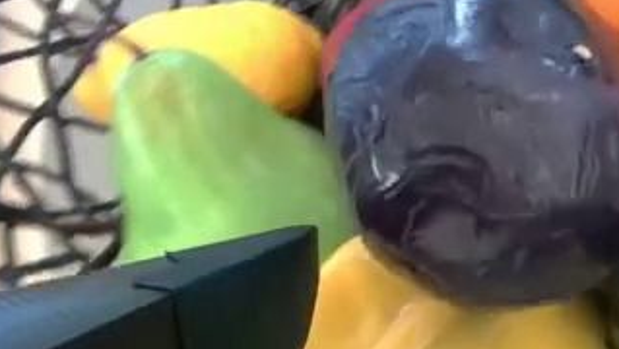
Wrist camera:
Operator: At what distance from the camera does the green pear at pixel (212, 163) appear in millimetres?
Robot: around 167 mm
Operator: closer one? the purple round fruit at pixel (493, 134) / point (101, 173)
Robot: the purple round fruit at pixel (493, 134)
Operator: From the camera's point of view, is point (138, 101) or point (416, 105) farther away?
Robot: point (138, 101)
Operator: How far away does point (495, 37) sit from the point where this was shot in millimetres?
Robot: around 95 mm
Operator: I need to know which of point (187, 190) and point (478, 229) is farther from the camera.
Robot: point (187, 190)
Operator: Work out how far point (488, 204) is from the camera's viewpoint. Report lengths in millimetres.
Robot: around 91 mm
Operator: how far apart point (187, 190) and the green pear at pixel (212, 163)
Report lengths in millimetres.
Robot: around 9 mm
